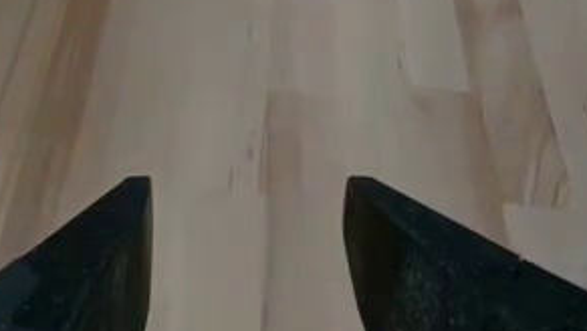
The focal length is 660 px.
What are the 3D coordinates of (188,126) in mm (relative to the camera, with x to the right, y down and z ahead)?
(-63, -24, 388)

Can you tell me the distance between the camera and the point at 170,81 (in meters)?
0.402

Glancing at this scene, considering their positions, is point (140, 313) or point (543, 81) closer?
point (140, 313)

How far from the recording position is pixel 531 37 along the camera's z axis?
48.6 centimetres

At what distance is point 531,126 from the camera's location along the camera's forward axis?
0.443 m

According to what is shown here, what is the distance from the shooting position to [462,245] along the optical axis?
8.4cm

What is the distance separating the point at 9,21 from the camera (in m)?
0.399

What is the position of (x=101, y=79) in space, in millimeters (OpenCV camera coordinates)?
(-119, -53, 392)

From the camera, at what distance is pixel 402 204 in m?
0.098

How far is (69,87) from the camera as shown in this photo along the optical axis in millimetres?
384

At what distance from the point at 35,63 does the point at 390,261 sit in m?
0.352

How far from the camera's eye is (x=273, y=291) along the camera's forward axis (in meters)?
0.350

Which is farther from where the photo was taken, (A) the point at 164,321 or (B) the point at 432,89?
(B) the point at 432,89

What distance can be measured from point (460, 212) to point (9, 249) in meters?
0.253

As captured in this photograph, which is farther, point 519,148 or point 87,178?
point 519,148

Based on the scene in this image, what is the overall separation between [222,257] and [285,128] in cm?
9.3

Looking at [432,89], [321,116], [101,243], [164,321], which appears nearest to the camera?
[101,243]

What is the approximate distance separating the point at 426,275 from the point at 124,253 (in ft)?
0.118

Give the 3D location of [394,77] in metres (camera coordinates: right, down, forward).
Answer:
(0.065, -0.058, 0.441)

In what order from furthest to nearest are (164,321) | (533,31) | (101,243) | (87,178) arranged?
(533,31), (87,178), (164,321), (101,243)

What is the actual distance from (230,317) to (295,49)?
185 millimetres

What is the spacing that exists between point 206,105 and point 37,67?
109 mm

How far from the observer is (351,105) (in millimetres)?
422
